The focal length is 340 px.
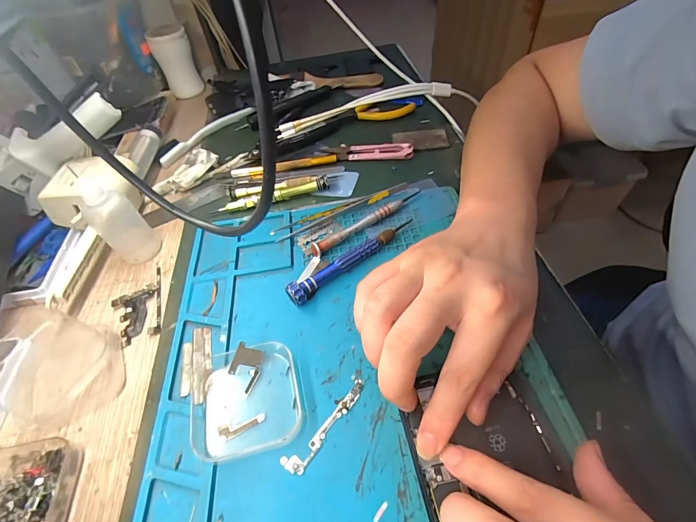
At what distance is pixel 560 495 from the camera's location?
144 millimetres

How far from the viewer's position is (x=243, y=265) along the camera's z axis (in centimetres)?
29.4

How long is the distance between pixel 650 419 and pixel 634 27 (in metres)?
0.279

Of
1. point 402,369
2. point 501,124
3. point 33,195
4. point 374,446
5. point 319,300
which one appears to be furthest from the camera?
point 33,195

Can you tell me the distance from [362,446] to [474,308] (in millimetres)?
102

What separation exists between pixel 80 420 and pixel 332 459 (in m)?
0.172

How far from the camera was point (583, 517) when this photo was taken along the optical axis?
0.136m

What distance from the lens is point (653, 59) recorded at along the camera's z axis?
0.816 ft

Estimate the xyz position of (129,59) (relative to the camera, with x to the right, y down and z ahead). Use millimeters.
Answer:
(-286, -264, 450)

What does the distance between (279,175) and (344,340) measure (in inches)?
8.18

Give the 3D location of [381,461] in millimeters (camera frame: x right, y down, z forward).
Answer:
(19, 112, 192)

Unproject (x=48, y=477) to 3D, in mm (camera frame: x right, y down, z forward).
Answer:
(-171, 123, 196)

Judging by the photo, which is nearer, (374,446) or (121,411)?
(374,446)

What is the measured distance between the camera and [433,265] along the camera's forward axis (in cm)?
19.4

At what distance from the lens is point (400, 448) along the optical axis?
19.5 centimetres

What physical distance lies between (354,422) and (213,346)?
0.115 m

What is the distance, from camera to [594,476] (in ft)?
0.544

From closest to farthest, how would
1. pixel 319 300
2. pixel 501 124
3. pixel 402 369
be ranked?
pixel 402 369 < pixel 319 300 < pixel 501 124

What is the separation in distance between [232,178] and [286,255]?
14.2cm

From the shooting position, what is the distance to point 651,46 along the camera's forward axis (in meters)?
0.249

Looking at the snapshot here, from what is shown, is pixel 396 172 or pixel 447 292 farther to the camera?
pixel 396 172

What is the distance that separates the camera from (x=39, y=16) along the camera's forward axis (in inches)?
15.34

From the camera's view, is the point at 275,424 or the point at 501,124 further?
the point at 501,124
